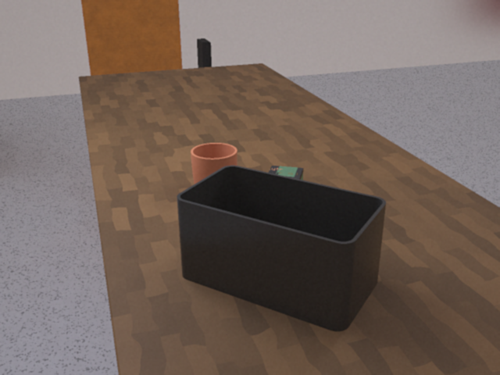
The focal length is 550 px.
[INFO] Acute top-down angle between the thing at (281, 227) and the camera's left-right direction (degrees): 31
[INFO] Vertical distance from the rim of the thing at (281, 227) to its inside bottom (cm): 11
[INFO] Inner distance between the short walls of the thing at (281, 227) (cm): 22
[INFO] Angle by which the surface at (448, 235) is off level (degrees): 0
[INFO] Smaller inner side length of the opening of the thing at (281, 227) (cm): 12
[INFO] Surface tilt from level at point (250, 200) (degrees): 90
